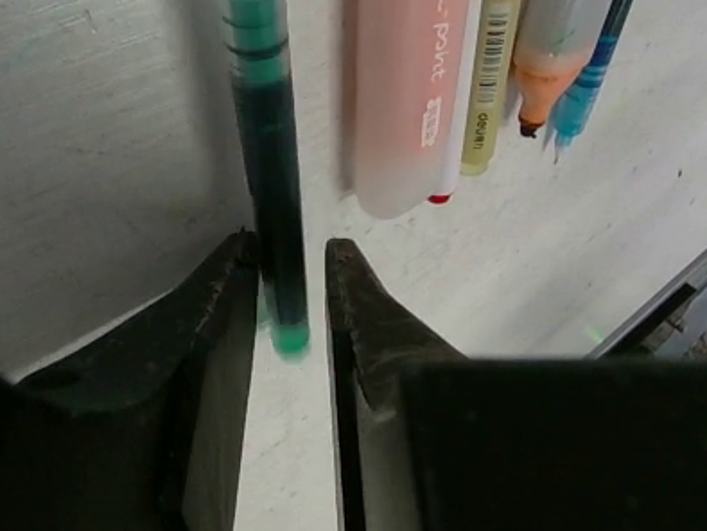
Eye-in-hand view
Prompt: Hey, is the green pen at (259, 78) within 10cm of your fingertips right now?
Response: yes

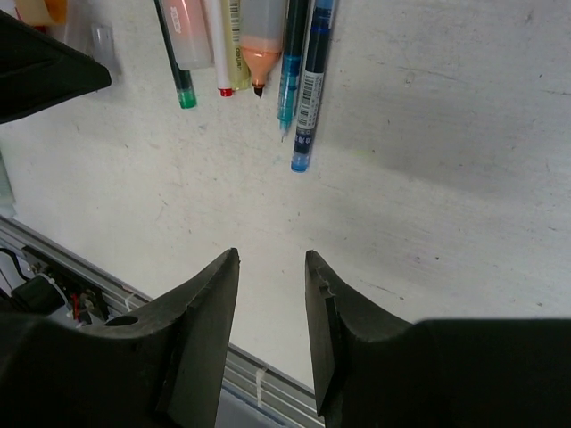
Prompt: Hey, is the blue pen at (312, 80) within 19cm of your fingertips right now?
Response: yes

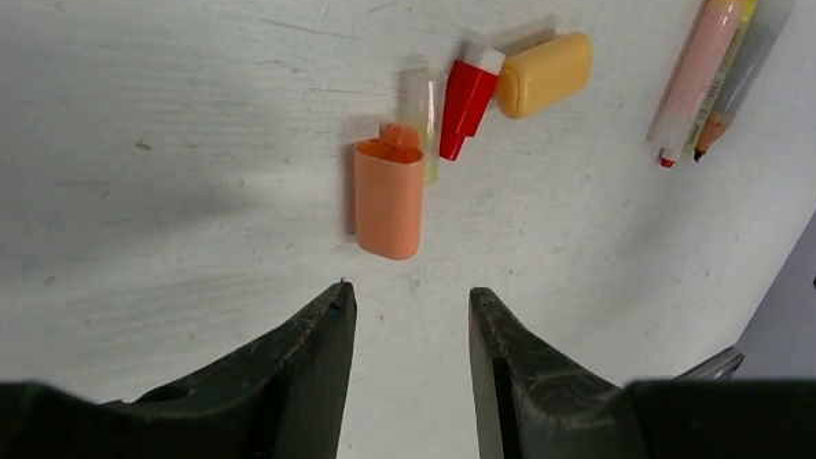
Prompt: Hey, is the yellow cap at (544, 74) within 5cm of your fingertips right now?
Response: no

